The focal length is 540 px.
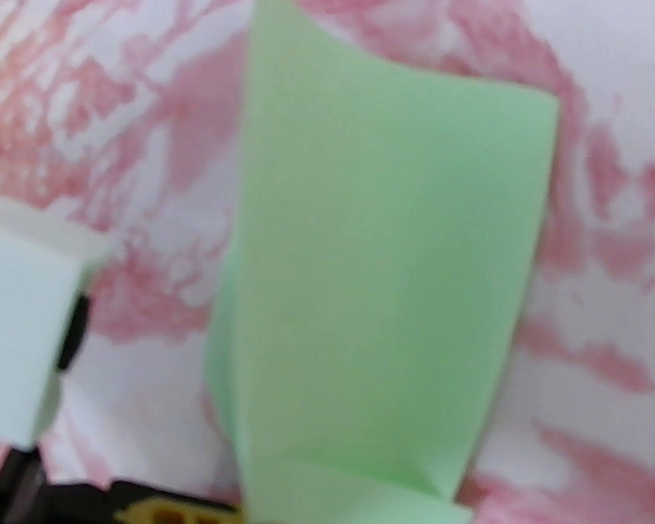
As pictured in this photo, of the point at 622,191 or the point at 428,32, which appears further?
the point at 428,32

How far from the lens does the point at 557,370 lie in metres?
0.114

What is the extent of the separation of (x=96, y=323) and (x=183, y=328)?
0.193ft

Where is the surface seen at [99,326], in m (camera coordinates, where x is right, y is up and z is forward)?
(-0.098, -0.027, 0.214)

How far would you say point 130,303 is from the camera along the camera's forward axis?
0.202 meters

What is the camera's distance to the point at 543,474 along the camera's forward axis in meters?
0.112

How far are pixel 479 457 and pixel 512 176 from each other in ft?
0.226

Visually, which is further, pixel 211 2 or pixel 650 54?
pixel 211 2

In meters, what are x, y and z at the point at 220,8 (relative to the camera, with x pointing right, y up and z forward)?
(-0.040, 0.102, 0.191)

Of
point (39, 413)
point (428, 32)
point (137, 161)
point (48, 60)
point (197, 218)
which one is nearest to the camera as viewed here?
point (39, 413)

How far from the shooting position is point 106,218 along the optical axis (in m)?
0.218

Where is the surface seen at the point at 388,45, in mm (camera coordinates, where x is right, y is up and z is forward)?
(20, 65, 148)

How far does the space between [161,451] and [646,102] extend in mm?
196

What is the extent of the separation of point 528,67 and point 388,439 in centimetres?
10.1

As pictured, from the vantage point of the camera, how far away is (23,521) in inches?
4.15

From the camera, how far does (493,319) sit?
122 mm

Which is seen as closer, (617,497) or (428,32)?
(617,497)

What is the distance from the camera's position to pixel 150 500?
0.426 ft

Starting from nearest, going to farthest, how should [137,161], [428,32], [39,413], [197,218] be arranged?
[39,413]
[428,32]
[197,218]
[137,161]

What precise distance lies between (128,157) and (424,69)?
133 millimetres

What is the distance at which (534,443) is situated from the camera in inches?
4.51

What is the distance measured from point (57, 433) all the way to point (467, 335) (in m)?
0.210

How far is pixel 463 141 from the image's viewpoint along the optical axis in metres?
0.126
